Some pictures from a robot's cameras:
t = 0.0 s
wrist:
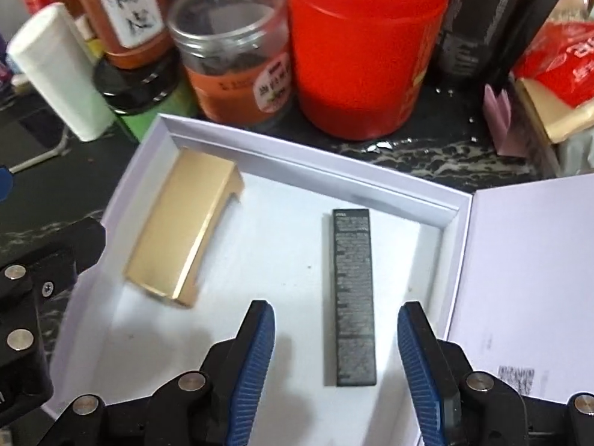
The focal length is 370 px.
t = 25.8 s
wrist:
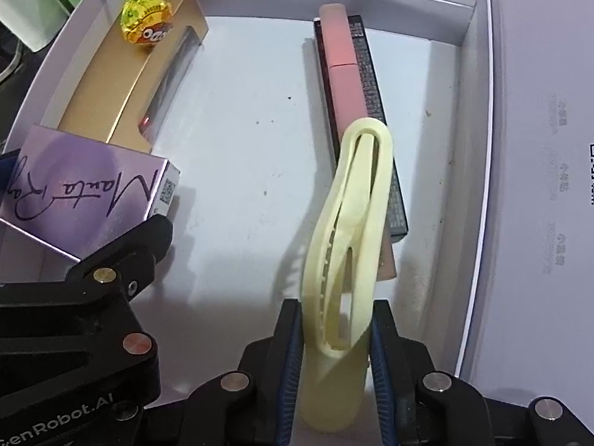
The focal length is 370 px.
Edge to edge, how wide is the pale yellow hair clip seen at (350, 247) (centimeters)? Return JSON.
{"answer_cm": 2.4}
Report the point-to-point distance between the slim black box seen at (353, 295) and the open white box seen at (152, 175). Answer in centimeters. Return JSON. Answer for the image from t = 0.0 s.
{"answer_cm": 16.4}
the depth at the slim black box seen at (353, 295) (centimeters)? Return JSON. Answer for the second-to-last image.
{"answer_cm": 22.6}
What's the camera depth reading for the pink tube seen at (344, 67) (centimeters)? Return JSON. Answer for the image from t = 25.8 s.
{"answer_cm": 15.4}
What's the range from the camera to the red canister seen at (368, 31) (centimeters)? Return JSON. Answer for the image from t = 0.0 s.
{"answer_cm": 18.9}
